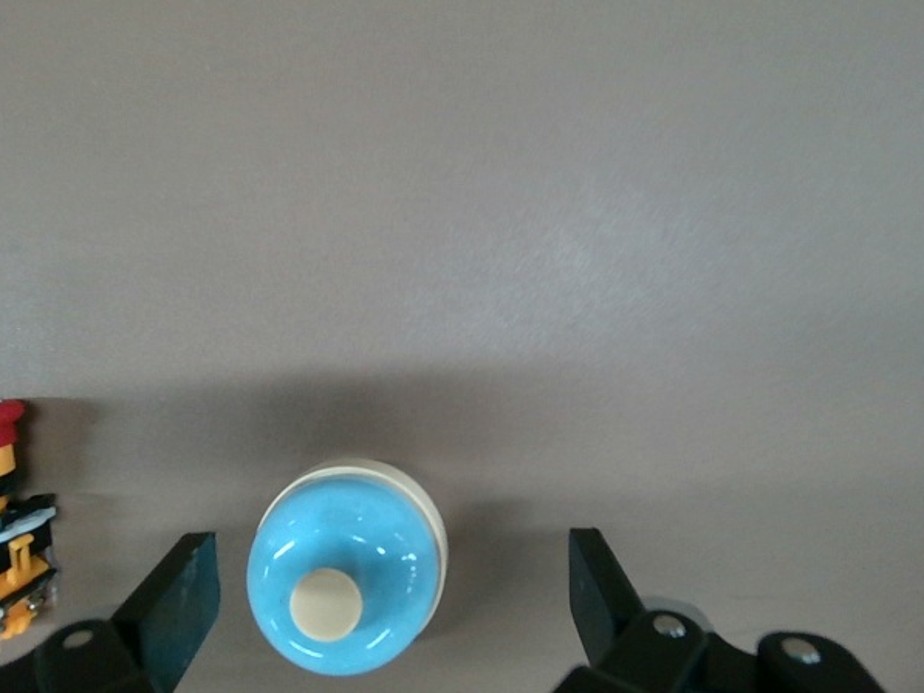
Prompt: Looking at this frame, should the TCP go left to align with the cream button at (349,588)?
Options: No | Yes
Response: Yes

